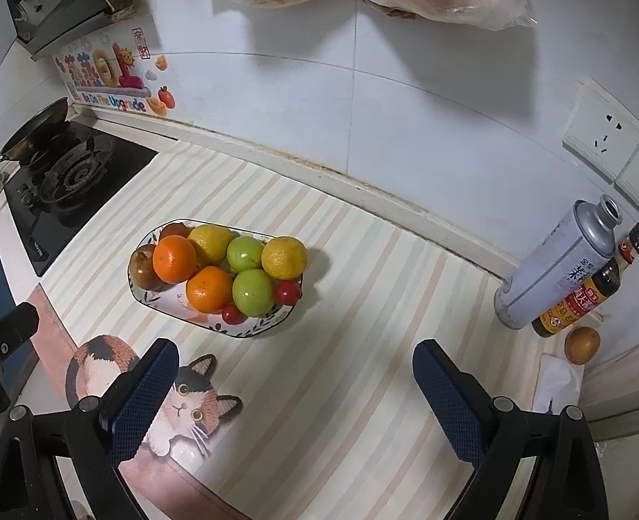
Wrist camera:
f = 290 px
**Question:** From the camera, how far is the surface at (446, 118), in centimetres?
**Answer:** Approximately 29.7 cm.

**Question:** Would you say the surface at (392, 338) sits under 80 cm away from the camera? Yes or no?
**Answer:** Yes.

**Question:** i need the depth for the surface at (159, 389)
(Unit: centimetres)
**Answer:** Approximately 8.8 cm.

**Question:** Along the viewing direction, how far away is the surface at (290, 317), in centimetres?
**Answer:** Approximately 38.8 cm.

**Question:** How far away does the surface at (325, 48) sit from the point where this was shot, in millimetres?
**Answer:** Approximately 296 mm.

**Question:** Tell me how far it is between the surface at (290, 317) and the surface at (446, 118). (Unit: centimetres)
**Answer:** Approximately 32.3 cm.

